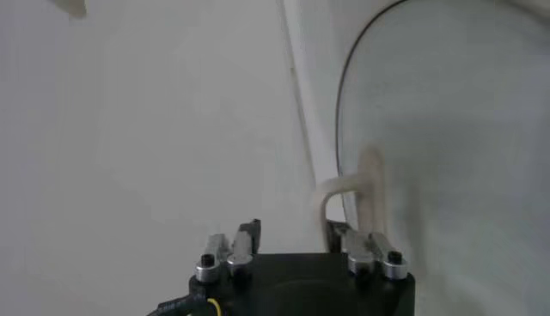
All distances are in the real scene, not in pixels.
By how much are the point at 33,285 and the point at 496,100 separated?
2.128 feet

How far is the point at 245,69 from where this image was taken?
1.494ft

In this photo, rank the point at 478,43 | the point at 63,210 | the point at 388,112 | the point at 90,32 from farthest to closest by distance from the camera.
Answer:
1. the point at 63,210
2. the point at 90,32
3. the point at 388,112
4. the point at 478,43

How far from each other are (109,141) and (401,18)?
1.441 ft

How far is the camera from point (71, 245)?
0.461 metres

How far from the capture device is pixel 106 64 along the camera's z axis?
42.4 centimetres

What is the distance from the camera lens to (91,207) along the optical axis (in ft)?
1.494

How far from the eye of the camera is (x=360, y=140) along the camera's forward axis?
272 millimetres

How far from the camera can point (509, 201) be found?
12.9 centimetres

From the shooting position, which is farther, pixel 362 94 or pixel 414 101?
pixel 362 94

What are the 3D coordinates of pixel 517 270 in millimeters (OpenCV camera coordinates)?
(114, 52, 133)

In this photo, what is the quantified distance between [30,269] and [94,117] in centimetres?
27.5

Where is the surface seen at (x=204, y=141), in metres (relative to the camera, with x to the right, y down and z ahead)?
(-0.121, -0.032, 0.464)

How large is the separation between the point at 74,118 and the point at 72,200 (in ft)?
0.429

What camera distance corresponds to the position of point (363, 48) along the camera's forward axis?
0.751 feet

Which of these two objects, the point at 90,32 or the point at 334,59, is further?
the point at 90,32

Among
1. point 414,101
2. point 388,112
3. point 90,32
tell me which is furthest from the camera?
point 90,32

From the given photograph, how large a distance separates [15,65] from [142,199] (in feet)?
0.861

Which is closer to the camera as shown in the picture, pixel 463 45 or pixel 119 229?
pixel 463 45

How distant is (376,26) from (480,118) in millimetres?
106

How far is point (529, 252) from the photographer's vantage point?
0.410 feet

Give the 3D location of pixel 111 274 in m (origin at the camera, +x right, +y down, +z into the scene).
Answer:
(-0.285, 0.194, 0.479)

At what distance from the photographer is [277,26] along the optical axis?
0.454 metres
